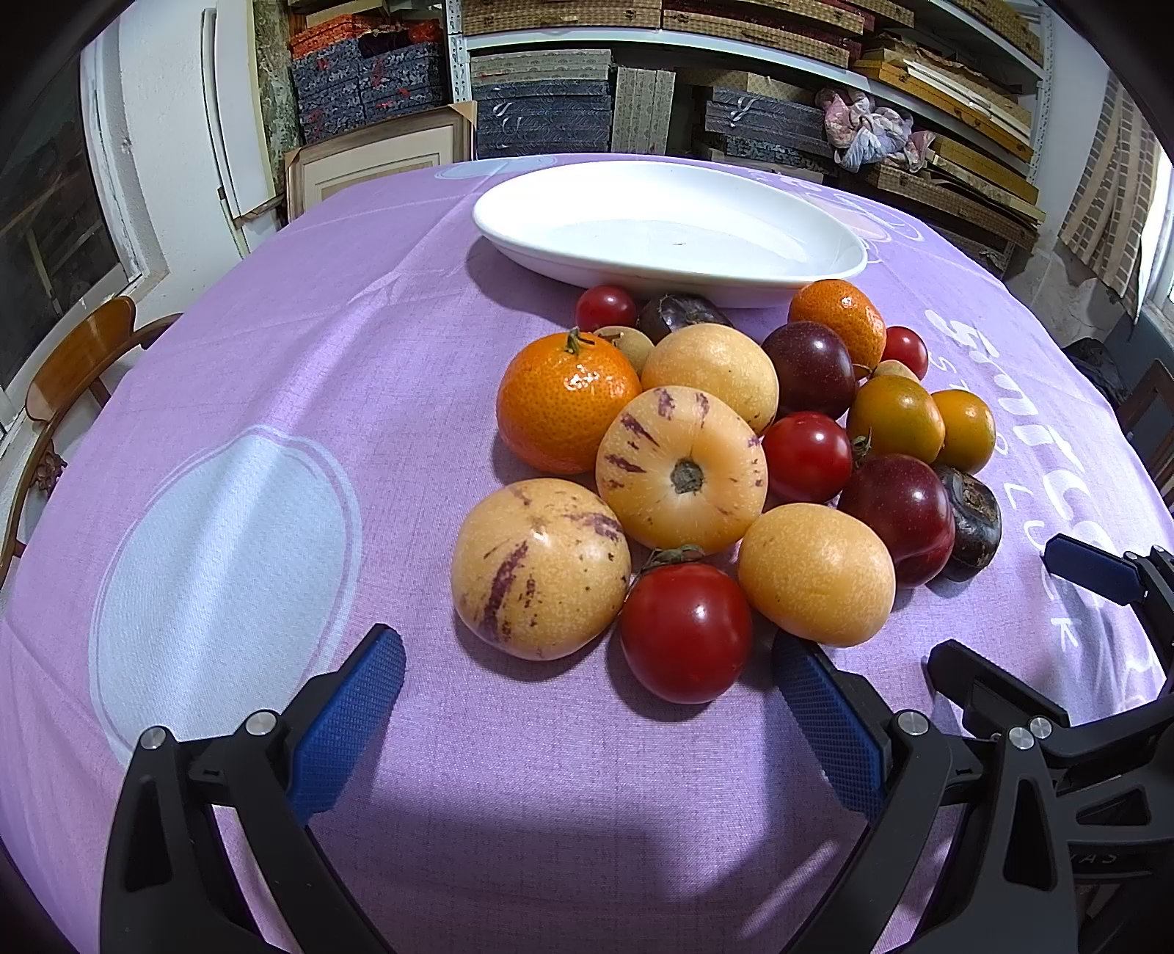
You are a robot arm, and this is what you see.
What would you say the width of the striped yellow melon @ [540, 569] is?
~40 millimeters
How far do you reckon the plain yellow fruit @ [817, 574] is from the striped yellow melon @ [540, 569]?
~59 millimeters
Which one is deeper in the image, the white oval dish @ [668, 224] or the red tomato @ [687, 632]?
the white oval dish
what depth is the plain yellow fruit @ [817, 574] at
~88 millimeters
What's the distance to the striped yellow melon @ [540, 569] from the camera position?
~91 millimeters
